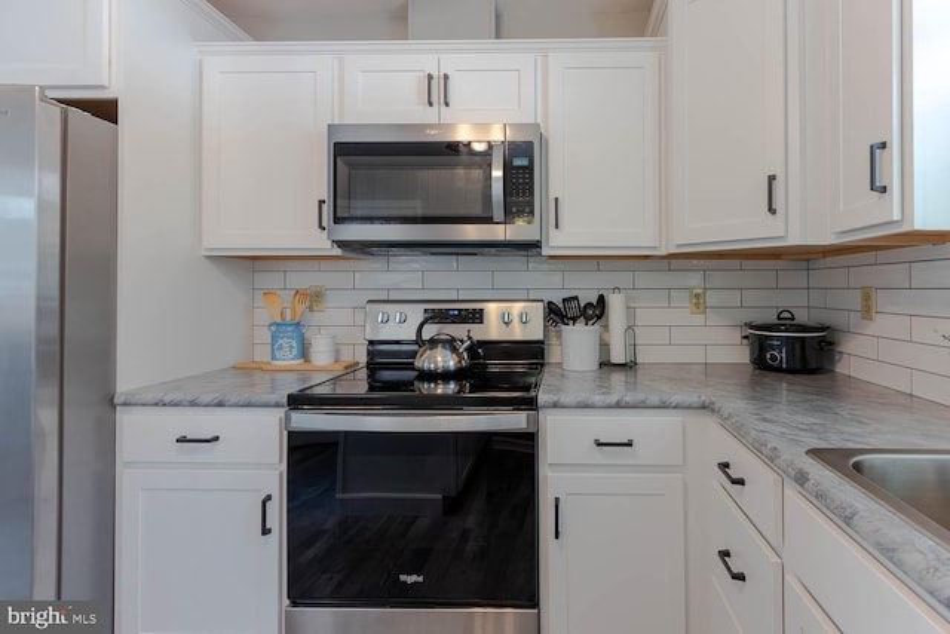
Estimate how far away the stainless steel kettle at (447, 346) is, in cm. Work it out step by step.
Endpoints: (416, 341), (474, 341)
True span ≈ 20.8 cm
Span in the image = 474 − 416 = 58 px
Focal length ≈ 520 px
Depth = focal length × true span / span in the image = 520 × 20.8 / 58 = 186.5 cm
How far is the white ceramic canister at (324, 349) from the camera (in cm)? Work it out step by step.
Endpoints: (323, 332), (323, 365)
True span ≈ 13.6 cm
Span in the image = 365 − 332 = 33 px
Depth = focal length × true span / span in the image = 520 × 13.6 / 33 = 214.3 cm
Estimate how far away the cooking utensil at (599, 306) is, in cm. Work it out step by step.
Endpoints: (602, 293), (597, 322)
True span ≈ 12.0 cm
Span in the image = √((602 − 597)² + (322 − 293)²) = 29 px
Depth = focal length × true span / span in the image = 520 × 12.0 / 29 = 215.2 cm
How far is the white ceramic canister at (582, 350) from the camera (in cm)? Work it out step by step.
Endpoints: (579, 324), (579, 371)
True span ≈ 18.4 cm
Span in the image = 371 − 324 = 47 px
Depth = focal length × true span / span in the image = 520 × 18.4 / 47 = 203.6 cm
